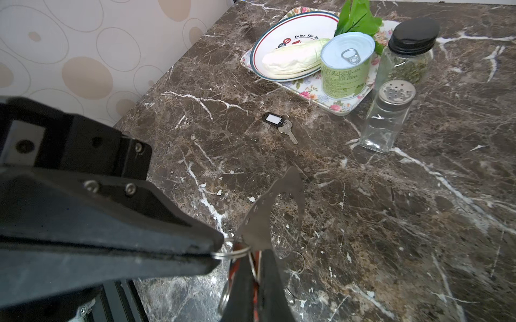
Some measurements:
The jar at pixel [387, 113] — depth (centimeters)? Around 19.9 centimeters
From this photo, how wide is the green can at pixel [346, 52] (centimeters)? Around 7.2 centimeters
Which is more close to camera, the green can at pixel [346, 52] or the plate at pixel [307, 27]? The green can
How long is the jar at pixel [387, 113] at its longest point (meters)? Around 0.088 meters
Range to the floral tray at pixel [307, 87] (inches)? Around 13.7 inches
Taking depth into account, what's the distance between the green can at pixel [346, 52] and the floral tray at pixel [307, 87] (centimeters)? Around 8.8 centimeters
